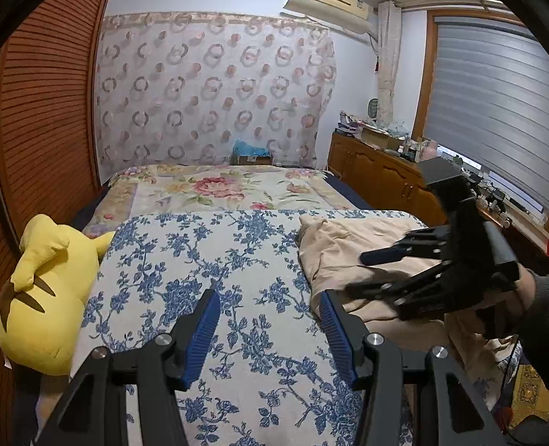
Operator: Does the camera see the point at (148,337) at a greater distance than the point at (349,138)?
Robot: No
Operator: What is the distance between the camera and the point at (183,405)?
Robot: 0.13 m
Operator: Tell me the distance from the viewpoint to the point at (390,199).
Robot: 1.64 m
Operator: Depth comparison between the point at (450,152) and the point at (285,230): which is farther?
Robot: The point at (450,152)
